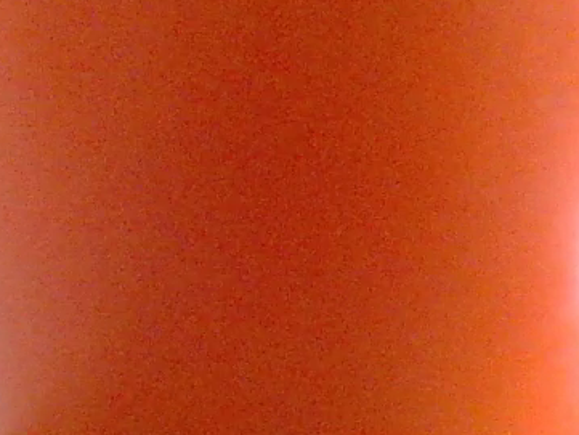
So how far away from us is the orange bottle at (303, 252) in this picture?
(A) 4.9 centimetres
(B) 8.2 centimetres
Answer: A
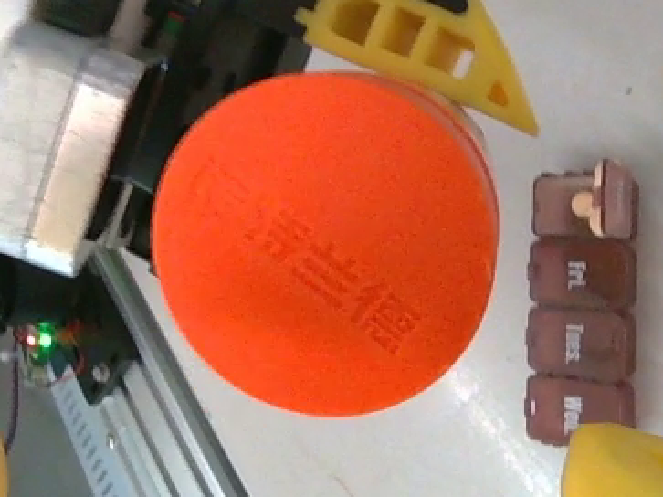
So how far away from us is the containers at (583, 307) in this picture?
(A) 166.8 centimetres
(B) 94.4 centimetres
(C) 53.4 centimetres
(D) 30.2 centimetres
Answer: D
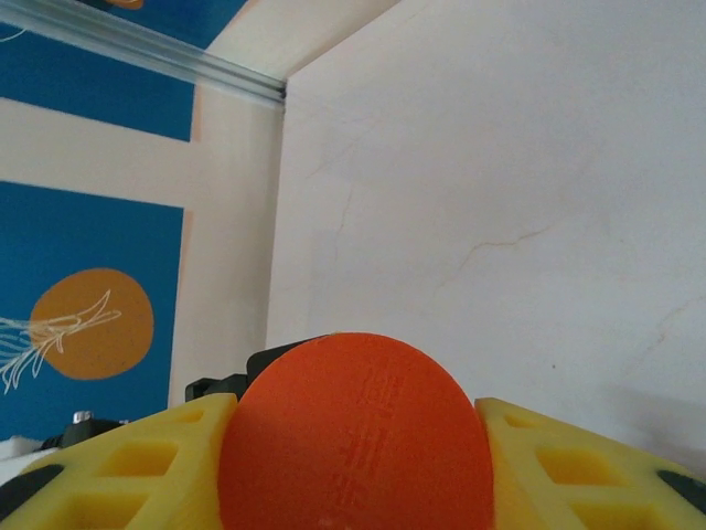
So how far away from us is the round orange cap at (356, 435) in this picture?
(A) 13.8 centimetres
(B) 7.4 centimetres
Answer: B
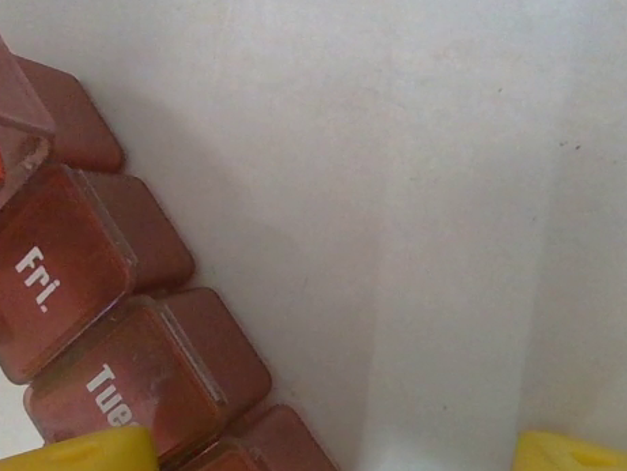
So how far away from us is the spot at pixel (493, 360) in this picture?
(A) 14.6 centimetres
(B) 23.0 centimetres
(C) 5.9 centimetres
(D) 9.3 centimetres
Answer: D
